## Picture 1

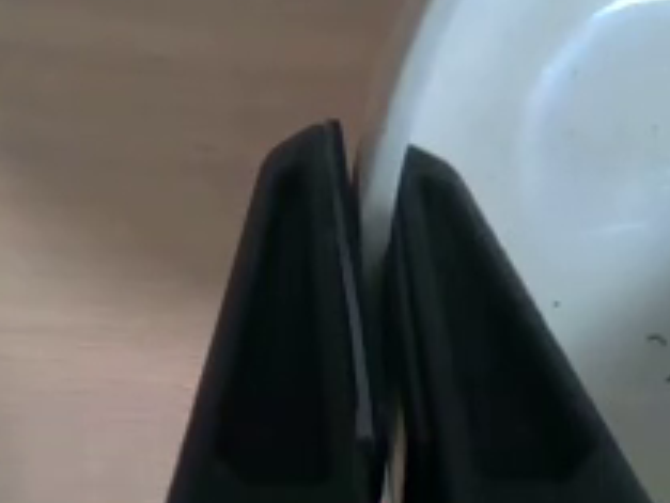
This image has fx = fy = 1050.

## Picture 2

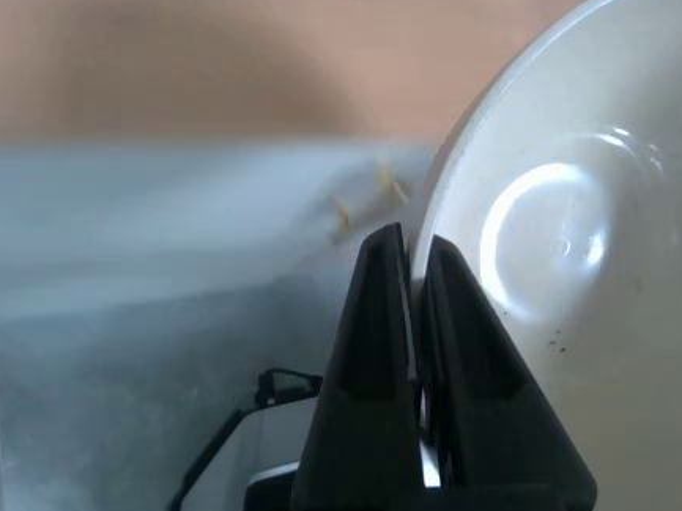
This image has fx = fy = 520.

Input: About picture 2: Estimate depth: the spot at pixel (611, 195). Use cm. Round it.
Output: approx. 16 cm
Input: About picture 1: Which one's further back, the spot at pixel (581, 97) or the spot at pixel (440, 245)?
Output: the spot at pixel (581, 97)
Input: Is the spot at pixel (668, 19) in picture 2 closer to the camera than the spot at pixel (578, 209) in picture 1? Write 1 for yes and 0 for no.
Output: 1
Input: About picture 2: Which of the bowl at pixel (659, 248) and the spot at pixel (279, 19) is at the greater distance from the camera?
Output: the spot at pixel (279, 19)
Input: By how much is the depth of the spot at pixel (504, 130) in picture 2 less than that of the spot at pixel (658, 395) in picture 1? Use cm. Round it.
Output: 4 cm
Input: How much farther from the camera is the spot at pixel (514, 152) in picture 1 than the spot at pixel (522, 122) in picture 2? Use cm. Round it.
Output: 2 cm
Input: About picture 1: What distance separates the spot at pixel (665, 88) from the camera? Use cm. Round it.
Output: approx. 16 cm
